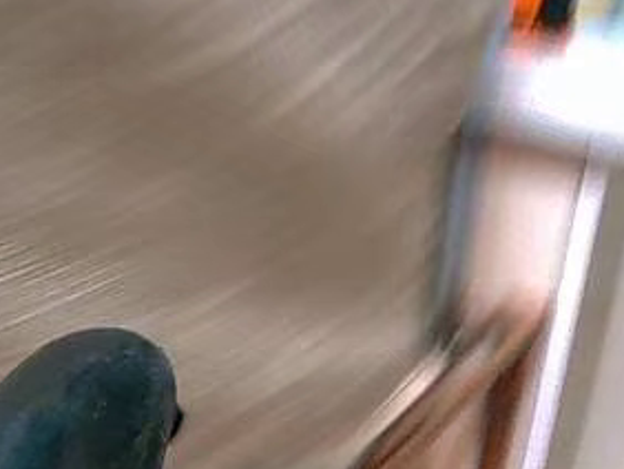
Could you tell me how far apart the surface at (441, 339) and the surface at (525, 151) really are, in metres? around 0.138 metres
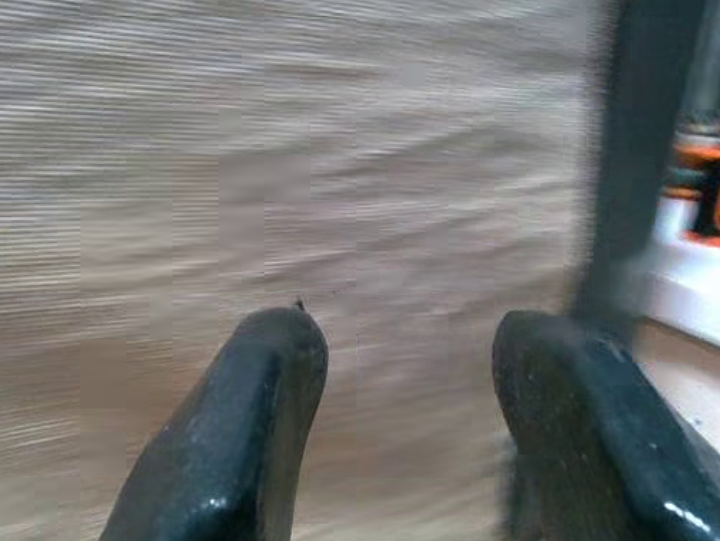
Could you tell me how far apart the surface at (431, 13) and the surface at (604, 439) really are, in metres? around 0.164 metres
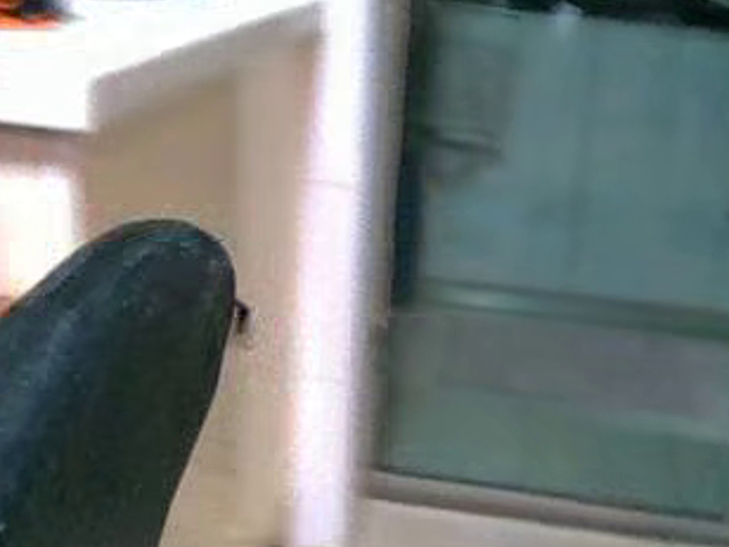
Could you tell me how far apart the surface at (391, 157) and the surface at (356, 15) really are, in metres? around 0.208 metres
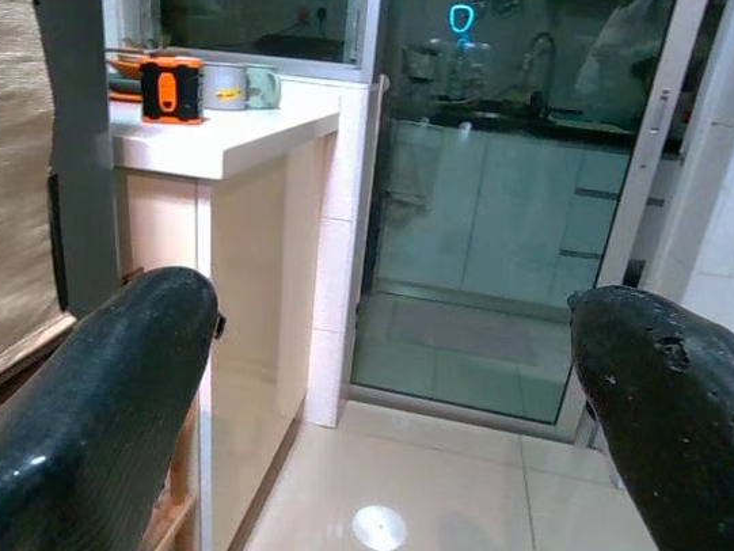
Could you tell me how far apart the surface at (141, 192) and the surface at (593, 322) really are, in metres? around 0.618 metres
